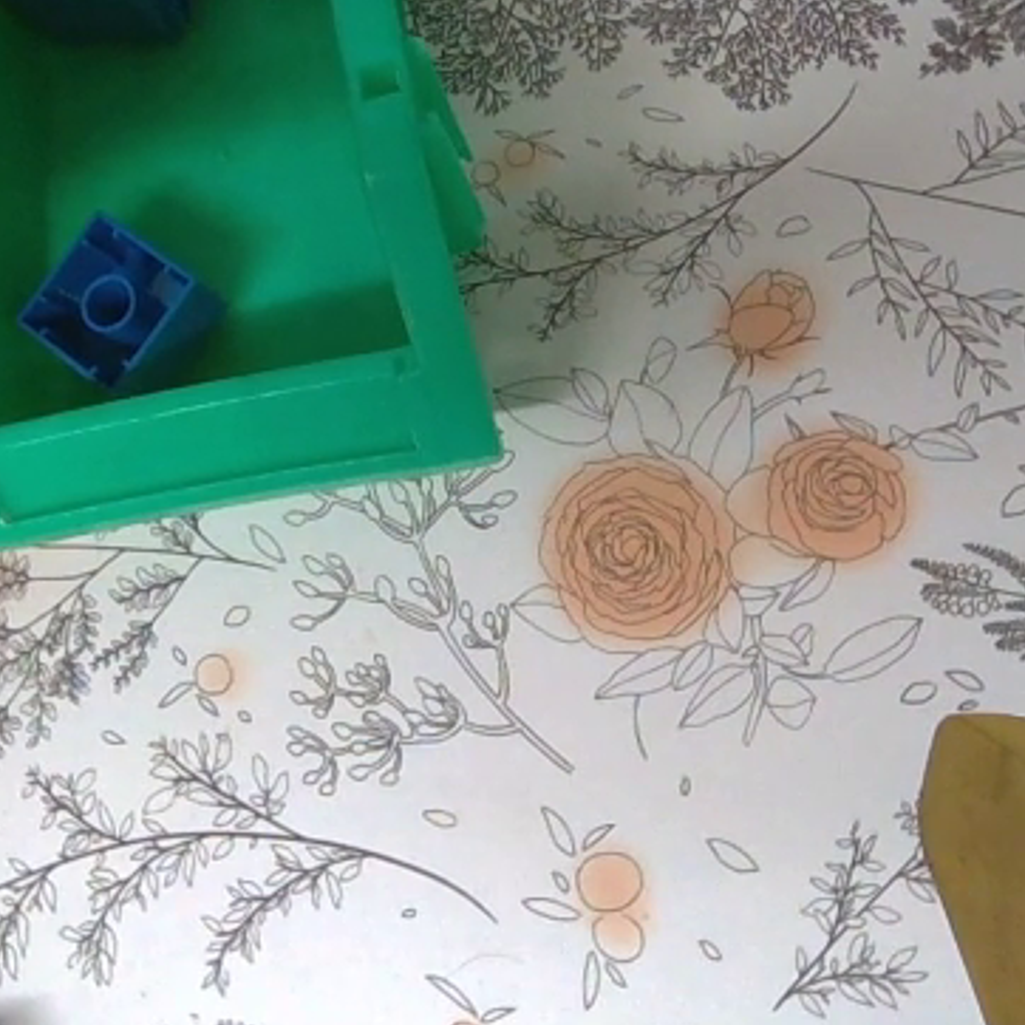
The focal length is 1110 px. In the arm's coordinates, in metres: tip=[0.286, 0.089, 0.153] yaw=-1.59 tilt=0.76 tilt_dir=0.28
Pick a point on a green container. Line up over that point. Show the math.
Green container: at (278, 148)
Going straight down, the gripper lands at: (608, 714)
Error right in the image ≈ -0.070 m
Error up in the image ≈ 0.134 m
Image right, in the arm's axes = (cos(yaw), sin(yaw)) = (cos(-1.59), sin(-1.59)) = (-0.019, -1.000)
Image up, in the arm's axes = (-sin(yaw), cos(yaw)) = (1.000, -0.019)
Move = error right × image right + error up × image up = -0.070 × (-0.019, -1.000) + 0.134 × (1.000, -0.019) = (0.135, 0.067) m
Target = tip + move = (0.286, 0.089) + (0.135, 0.067) = (0.421, 0.156) m
Length of the move = √(0.135² + 0.067²) = 0.151 m
Already lined up (within 0.02 m)? 0.151 ≥ 0.02, so no
